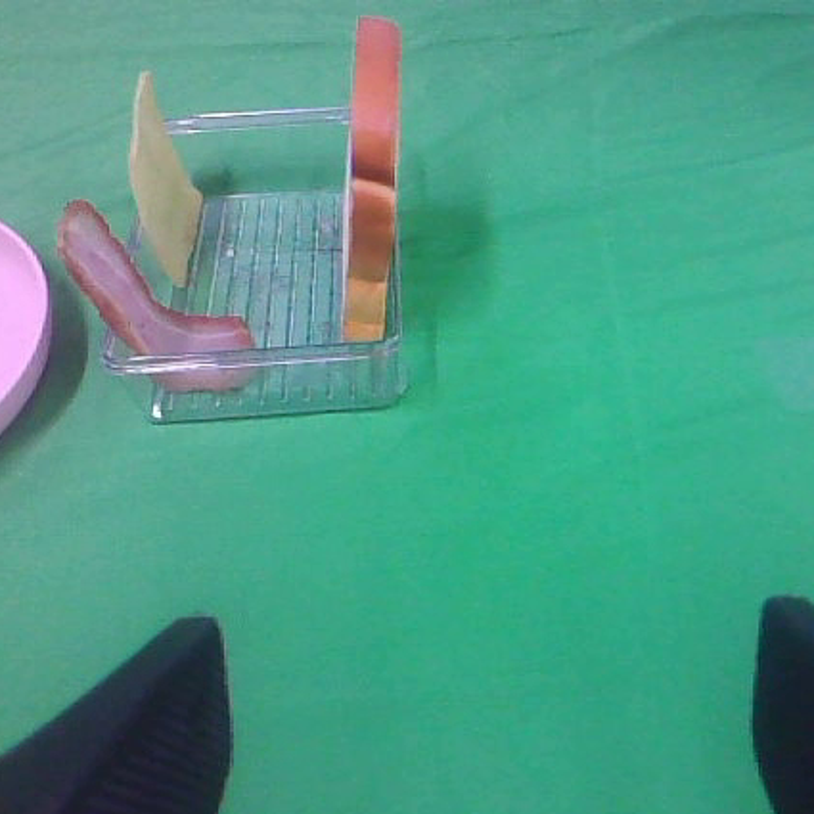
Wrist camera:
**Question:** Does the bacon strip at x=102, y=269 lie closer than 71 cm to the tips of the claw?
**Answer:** yes

